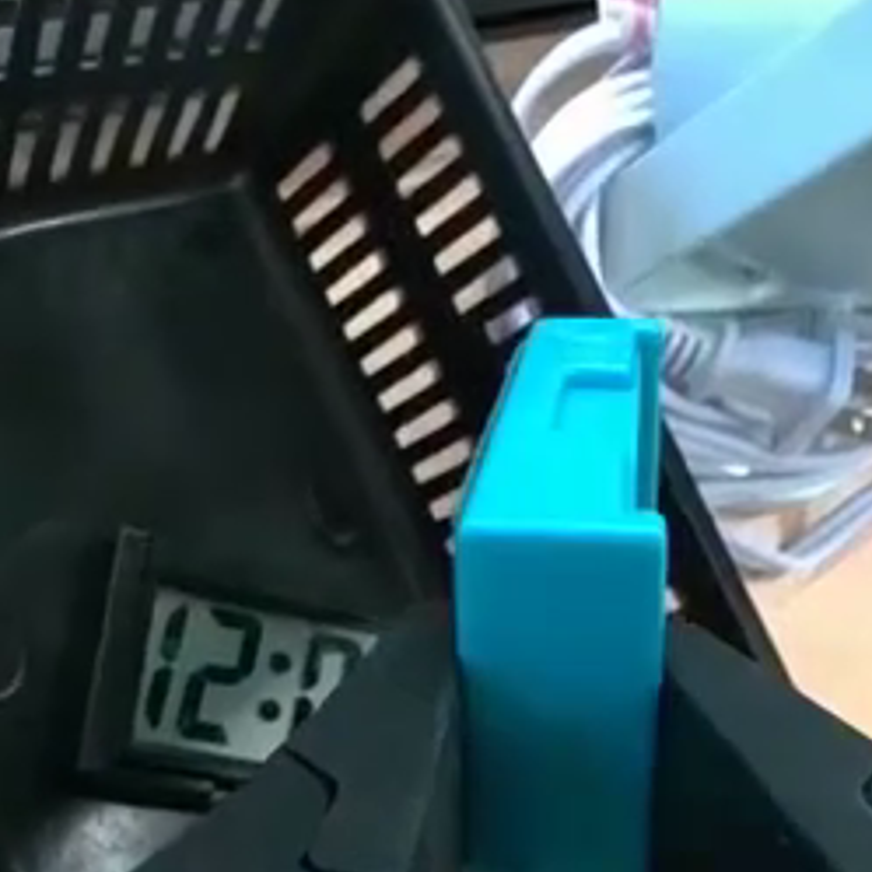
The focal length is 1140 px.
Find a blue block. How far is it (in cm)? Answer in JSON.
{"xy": [562, 530], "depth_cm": 8.7}
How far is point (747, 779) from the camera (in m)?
0.075
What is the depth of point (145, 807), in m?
0.158
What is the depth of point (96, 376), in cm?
17.7
